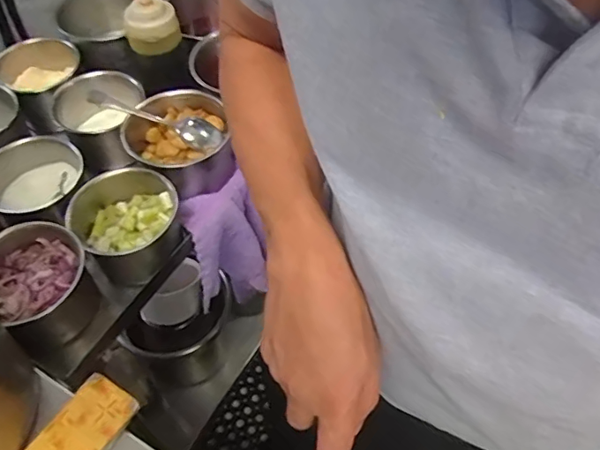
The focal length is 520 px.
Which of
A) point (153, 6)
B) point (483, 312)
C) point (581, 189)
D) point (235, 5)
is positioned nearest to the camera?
point (581, 189)

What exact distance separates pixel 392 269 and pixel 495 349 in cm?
7.2

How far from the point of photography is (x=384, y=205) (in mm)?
284

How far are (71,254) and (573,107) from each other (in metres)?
0.541

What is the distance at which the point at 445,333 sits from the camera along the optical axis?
11.88 inches

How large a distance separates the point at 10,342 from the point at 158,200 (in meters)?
0.216

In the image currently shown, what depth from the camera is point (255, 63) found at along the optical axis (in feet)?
1.320

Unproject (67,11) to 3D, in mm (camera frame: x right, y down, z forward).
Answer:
(-352, -323, 793)

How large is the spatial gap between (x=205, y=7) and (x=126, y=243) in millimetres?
464

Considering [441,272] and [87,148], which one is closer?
[441,272]

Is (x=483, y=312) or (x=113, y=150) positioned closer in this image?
(x=483, y=312)

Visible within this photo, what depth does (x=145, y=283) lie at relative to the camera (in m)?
0.612

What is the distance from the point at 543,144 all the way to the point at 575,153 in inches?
0.44

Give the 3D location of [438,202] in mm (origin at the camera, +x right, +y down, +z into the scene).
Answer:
(65, -11, 246)

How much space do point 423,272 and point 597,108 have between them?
0.134 m

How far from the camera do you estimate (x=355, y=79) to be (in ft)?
0.784

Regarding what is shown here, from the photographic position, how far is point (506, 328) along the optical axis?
0.282 m

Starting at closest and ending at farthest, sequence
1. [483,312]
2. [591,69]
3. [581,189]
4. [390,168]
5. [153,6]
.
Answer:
[591,69]
[581,189]
[390,168]
[483,312]
[153,6]

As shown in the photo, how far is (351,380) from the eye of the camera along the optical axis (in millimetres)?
336

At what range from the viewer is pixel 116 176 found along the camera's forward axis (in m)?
0.628

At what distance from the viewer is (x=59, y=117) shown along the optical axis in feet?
2.361

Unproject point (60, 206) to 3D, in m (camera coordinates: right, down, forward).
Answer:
(-0.278, -0.022, 0.607)

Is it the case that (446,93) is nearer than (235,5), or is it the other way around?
(446,93)
